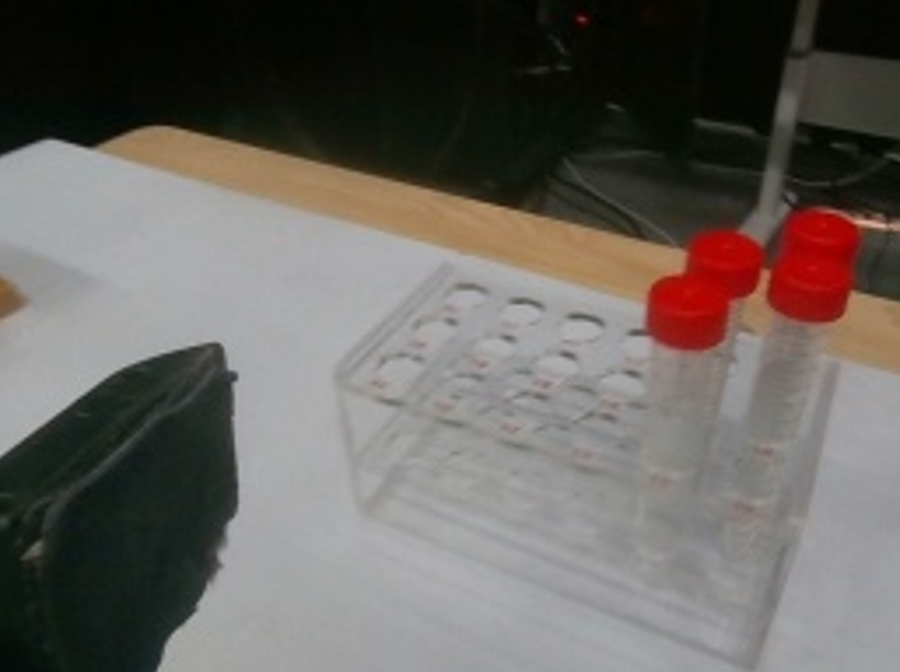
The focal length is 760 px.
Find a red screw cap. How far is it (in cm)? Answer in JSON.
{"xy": [810, 288], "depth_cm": 19.6}
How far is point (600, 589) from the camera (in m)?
0.269
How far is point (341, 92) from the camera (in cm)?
159.9
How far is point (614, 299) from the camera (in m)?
0.416
